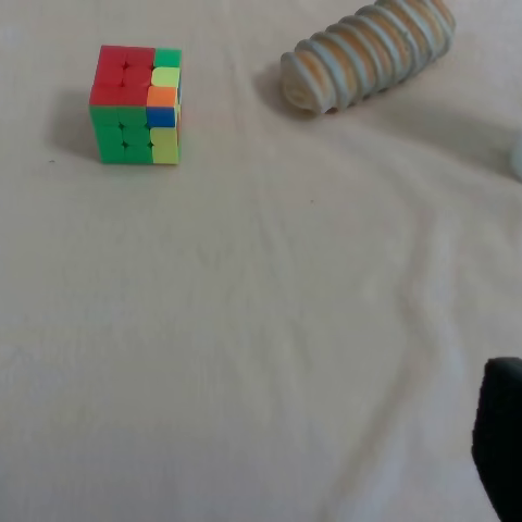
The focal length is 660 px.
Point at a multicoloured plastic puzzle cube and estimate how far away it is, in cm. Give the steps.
Pixel: (136, 87)
Edge pixels: (133, 162), (136, 48)
Span in the image = √((136 − 133)² + (162 − 48)²) = 114 px
Real span ≈ 7.5 cm
Distance = focal length × real span / span in the image = 660 × 7.5 / 114 = 43.4 cm
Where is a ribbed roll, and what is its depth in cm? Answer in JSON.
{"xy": [367, 53], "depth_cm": 47.2}
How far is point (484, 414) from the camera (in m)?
0.12
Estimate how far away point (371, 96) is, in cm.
50.0
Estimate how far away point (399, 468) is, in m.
0.35
